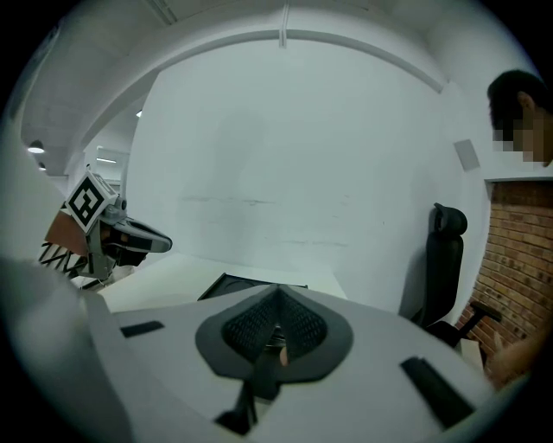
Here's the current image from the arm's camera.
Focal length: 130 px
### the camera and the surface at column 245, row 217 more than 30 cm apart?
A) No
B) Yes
B

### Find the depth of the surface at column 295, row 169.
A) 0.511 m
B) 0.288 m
A

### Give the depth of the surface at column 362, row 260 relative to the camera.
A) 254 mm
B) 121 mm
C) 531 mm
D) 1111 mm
C

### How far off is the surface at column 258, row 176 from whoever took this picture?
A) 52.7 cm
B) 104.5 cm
A

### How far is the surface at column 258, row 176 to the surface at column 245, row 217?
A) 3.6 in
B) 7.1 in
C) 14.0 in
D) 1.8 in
B

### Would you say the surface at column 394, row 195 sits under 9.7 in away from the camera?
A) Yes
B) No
B

